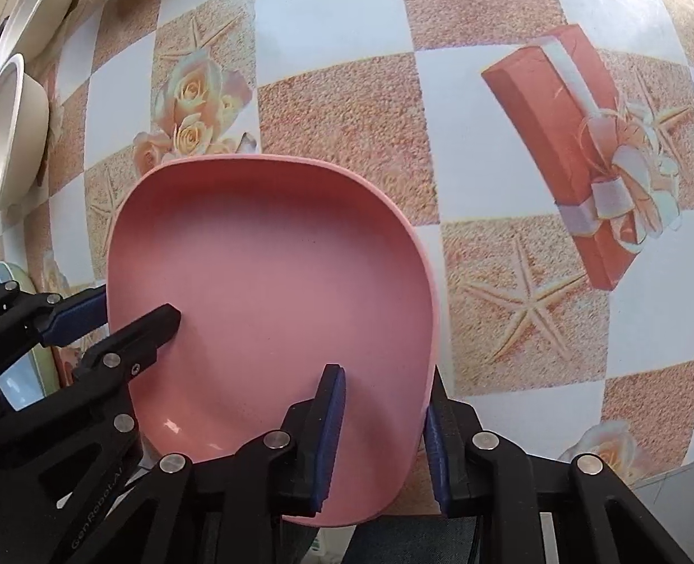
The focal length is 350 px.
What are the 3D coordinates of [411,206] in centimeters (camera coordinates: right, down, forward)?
(3.6, -4.3, 18.8)

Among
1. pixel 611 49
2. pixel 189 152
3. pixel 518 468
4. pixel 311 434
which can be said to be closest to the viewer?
pixel 518 468

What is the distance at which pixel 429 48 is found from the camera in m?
0.166

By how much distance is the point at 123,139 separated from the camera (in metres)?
0.236

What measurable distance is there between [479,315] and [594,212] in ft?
0.310

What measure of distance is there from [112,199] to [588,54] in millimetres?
376

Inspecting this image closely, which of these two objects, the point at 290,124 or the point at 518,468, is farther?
the point at 290,124

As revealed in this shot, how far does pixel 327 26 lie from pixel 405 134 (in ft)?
0.305

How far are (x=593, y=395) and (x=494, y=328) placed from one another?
9.1 centimetres

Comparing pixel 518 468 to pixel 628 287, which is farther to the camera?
pixel 628 287

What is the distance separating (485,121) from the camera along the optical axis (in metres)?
0.168

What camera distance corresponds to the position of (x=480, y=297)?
189 millimetres

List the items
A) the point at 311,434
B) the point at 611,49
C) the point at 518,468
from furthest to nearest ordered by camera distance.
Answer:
1. the point at 611,49
2. the point at 311,434
3. the point at 518,468

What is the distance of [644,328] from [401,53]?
0.762ft

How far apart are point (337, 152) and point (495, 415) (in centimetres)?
19.3

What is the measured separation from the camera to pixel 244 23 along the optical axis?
0.627ft

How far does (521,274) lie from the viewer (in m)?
0.180

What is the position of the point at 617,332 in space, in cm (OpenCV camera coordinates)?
(16.9, 3.2, 16.8)

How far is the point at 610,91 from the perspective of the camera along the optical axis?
140 millimetres

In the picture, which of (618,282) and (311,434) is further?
(618,282)

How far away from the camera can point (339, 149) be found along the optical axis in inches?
7.61

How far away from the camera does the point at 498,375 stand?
7.65 inches

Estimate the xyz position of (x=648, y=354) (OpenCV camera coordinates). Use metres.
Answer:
(0.200, 0.048, 0.162)
